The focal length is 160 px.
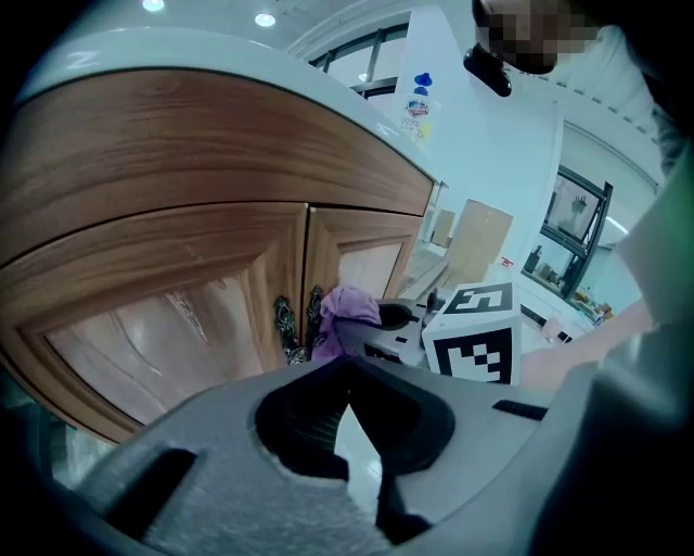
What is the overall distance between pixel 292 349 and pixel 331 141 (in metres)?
0.21

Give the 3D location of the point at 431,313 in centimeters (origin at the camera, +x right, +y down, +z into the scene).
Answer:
(8.4, 3.7, 14.7)

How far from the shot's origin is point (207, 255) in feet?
0.27

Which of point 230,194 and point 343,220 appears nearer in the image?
point 230,194

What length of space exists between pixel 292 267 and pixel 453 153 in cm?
261.7

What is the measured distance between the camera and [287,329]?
16.1cm

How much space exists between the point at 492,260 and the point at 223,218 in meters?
2.43

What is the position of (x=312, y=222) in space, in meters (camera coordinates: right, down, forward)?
(-0.027, -0.044, 0.130)

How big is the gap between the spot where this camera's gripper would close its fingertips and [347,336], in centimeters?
7.3

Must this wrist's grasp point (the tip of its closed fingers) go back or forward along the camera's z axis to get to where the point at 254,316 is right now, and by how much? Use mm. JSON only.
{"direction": "forward", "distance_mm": 23}

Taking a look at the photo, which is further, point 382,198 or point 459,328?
point 382,198

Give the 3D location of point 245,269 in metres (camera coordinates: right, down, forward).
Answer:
(-0.072, -0.004, 0.109)

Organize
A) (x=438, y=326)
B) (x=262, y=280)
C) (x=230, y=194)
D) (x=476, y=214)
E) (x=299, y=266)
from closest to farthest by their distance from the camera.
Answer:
(x=230, y=194) < (x=438, y=326) < (x=262, y=280) < (x=299, y=266) < (x=476, y=214)

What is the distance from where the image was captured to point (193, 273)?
0.265 ft

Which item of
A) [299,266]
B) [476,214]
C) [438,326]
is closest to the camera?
[438,326]

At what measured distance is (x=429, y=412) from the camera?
0.155 ft

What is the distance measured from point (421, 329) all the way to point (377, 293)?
0.19 m

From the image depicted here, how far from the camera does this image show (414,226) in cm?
29.1

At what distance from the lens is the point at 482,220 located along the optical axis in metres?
1.62

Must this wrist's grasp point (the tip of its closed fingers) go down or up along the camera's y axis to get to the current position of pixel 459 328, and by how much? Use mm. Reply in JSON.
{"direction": "up", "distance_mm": 20}

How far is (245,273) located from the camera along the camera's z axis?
110 mm

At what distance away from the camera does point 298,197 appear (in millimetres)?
111

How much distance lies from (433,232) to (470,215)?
0.53 metres

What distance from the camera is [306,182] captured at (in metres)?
0.11

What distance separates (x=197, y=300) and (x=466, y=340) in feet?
0.60

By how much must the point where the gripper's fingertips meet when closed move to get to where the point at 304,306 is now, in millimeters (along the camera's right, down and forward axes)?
(-53, -19, 64)
